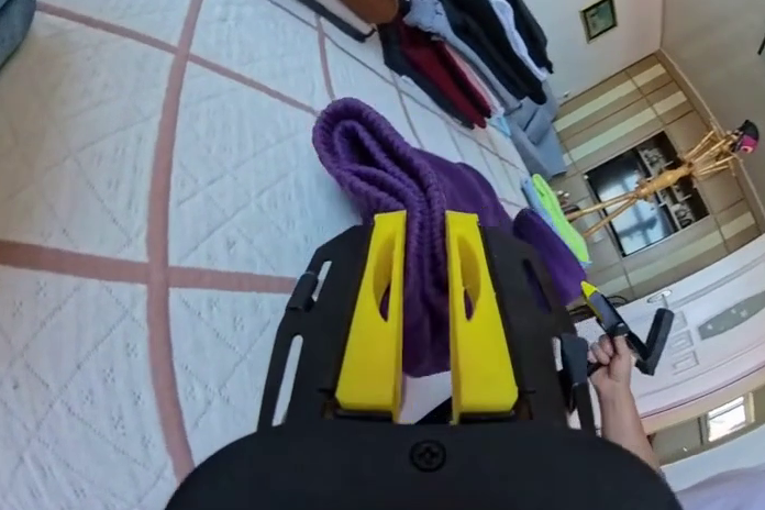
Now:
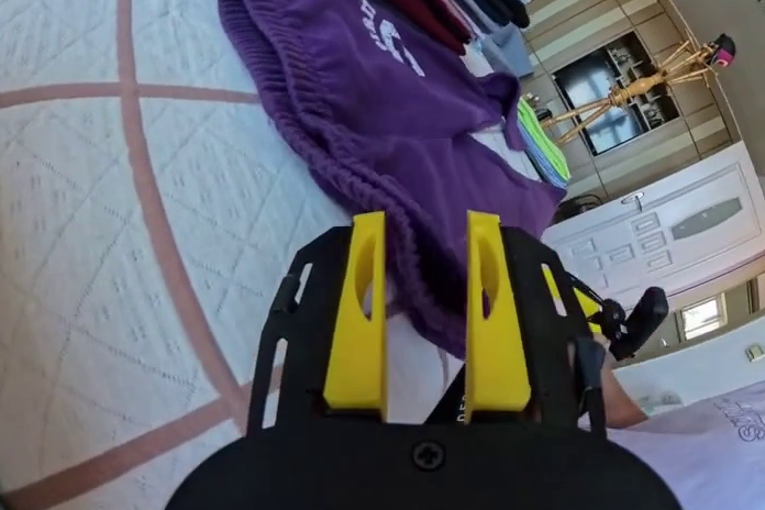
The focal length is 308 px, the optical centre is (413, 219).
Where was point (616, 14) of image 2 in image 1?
[647, 114]
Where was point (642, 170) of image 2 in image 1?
[671, 271]
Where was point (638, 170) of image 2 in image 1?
[666, 271]
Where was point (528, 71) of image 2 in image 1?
[561, 170]
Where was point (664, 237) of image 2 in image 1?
[690, 338]
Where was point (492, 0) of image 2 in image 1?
[509, 73]
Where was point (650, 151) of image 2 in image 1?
[679, 251]
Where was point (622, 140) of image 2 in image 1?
[652, 241]
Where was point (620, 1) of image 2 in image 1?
[651, 101]
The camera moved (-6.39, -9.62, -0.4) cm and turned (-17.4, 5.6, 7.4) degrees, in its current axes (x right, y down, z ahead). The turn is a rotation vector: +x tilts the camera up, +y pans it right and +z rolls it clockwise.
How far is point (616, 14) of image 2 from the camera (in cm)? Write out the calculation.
Same point in image 1: (647, 114)
Lens distortion: too large to triangulate
Estimated depth ≈ 338.8 cm
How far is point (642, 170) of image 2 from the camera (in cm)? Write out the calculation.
Same point in image 1: (671, 271)
Lens distortion: too large to triangulate
Estimated depth ≈ 379.7 cm
